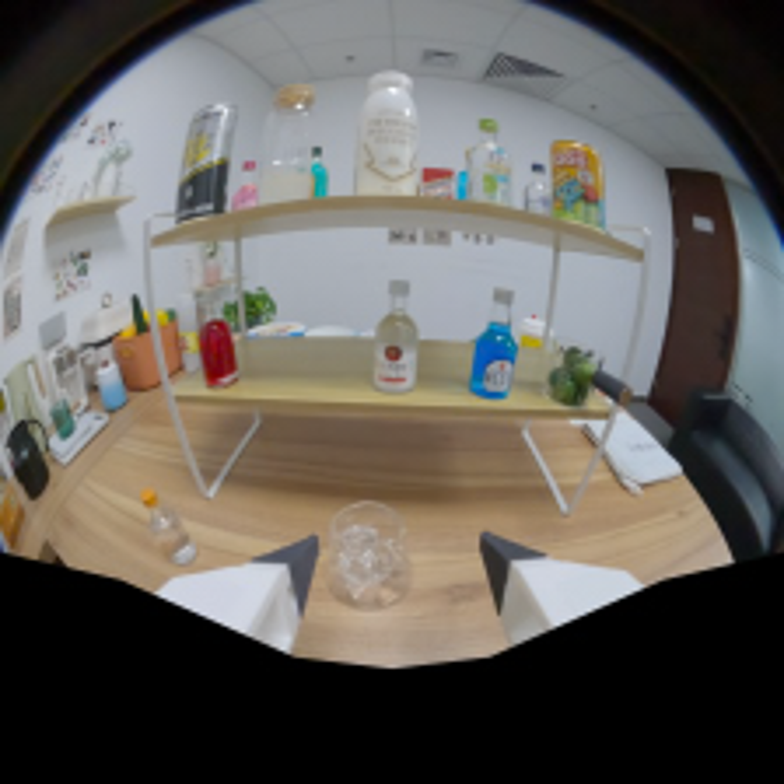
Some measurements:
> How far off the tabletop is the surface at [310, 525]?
0.0cm
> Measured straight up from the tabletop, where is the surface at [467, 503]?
0.0cm
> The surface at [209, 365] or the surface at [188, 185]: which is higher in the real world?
the surface at [188, 185]
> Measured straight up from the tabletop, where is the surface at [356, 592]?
2.7cm
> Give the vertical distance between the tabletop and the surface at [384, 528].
5.3cm
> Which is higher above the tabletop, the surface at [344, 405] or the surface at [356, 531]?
the surface at [344, 405]
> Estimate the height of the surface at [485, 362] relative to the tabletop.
19.5cm
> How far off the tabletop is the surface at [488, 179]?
35.6cm
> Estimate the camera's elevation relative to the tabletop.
28.7cm
